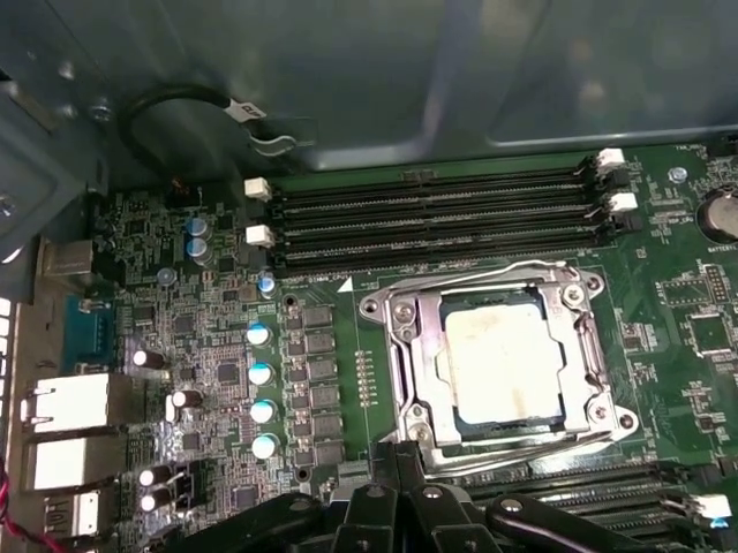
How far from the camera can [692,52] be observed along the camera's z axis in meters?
0.156

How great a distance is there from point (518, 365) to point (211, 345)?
12.0 cm

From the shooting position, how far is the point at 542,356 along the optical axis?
17.7 cm

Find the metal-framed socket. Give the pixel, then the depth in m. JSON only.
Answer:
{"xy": [398, 328], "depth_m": 0.181}

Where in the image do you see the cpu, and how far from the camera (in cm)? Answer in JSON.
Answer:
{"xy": [502, 363], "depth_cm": 17.5}

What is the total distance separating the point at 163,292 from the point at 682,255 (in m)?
0.222

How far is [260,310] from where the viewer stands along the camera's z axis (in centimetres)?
18.6

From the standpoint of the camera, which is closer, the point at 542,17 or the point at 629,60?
the point at 542,17

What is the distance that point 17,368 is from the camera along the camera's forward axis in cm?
14.4

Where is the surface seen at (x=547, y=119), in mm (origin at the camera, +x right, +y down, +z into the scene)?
(74, -67, 186)

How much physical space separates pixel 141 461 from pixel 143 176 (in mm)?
113

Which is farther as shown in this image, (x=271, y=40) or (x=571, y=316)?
(x=571, y=316)

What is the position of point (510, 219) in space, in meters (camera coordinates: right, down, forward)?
(0.061, -0.027, 0.196)

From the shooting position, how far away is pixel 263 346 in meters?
0.179

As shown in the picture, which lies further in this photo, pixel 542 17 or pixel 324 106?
pixel 324 106

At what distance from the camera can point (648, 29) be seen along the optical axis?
0.472ft

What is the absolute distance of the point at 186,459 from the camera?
170 mm

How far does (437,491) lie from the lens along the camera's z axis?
0.108m

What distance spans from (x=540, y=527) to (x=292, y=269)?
127 millimetres
